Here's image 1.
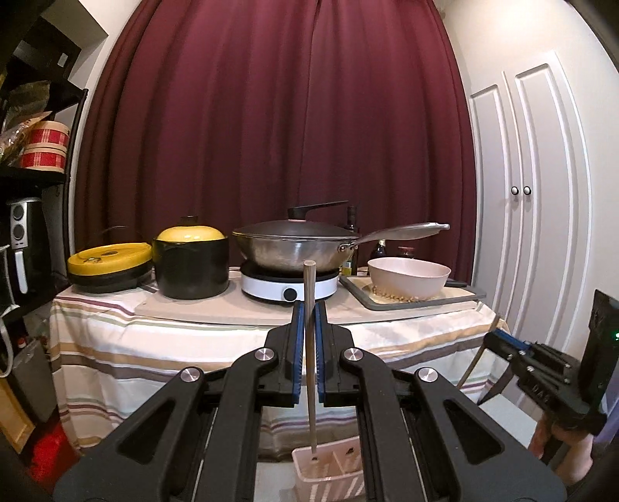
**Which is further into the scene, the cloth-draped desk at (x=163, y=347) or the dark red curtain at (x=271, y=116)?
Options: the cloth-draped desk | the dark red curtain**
the dark red curtain

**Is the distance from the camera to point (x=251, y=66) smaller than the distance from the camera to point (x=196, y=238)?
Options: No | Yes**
No

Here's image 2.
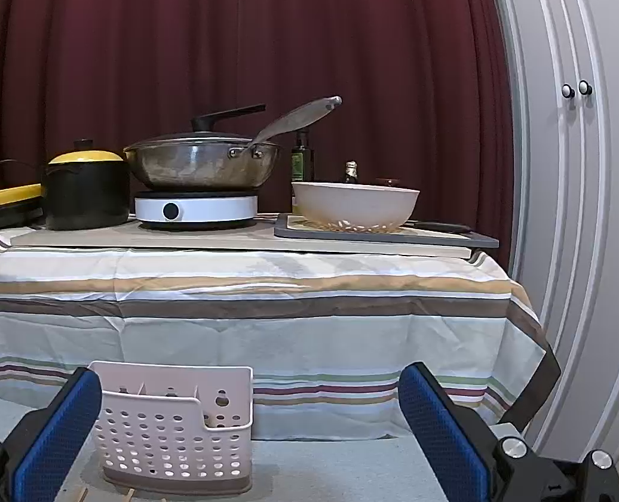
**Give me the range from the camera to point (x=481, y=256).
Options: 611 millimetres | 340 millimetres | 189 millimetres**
611 millimetres

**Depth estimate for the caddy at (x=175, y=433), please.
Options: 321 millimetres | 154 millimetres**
321 millimetres

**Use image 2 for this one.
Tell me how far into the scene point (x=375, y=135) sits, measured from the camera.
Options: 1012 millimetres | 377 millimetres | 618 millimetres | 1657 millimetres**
1012 millimetres

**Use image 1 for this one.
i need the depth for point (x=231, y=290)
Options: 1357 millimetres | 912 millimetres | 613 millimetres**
613 millimetres

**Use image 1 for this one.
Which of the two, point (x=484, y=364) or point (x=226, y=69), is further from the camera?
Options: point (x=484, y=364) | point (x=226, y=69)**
point (x=226, y=69)

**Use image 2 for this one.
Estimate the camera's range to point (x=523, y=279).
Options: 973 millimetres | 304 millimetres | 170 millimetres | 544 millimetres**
973 millimetres

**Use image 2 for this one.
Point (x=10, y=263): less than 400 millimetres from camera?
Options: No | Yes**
No

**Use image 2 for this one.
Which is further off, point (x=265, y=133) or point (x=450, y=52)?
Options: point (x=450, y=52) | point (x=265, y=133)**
point (x=450, y=52)

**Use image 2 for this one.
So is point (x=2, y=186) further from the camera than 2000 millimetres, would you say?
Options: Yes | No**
No

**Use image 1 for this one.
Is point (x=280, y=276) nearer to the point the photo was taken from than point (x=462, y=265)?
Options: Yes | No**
Yes

